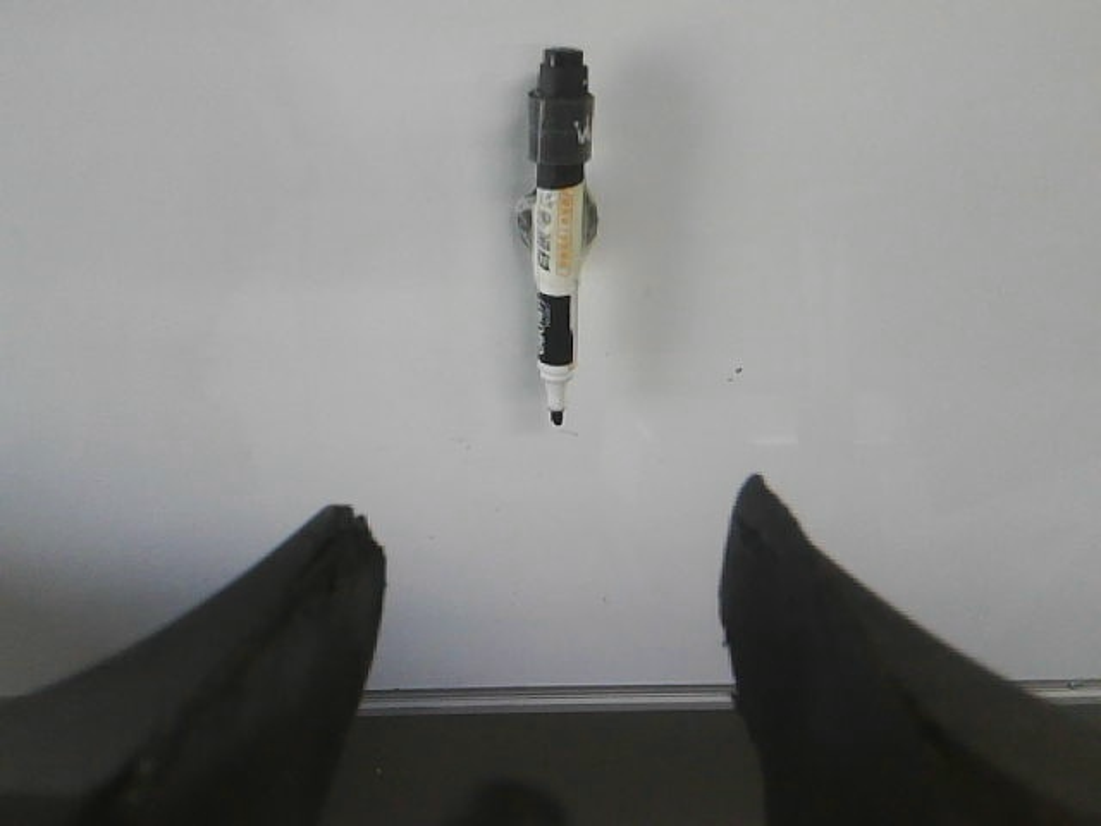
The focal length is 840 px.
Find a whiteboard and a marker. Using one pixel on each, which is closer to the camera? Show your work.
Whiteboard: at (269, 296), depth ≈ 32.3 cm
Marker: at (559, 104), depth ≈ 26.1 cm
Comparison: 26.1 < 32.3
Answer: marker
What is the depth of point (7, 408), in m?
0.34
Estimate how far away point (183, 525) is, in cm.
37.8
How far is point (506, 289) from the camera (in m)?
0.33
